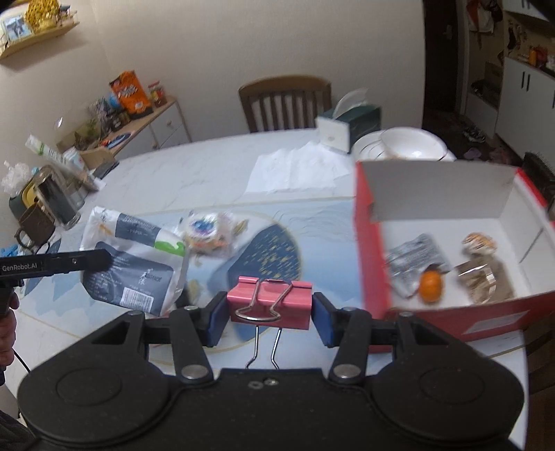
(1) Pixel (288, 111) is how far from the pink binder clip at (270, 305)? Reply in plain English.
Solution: Roughly 1243 mm in a straight line.
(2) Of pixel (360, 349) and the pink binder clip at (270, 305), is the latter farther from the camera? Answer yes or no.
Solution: yes
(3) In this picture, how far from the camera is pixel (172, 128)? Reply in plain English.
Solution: About 1171 mm from the camera.
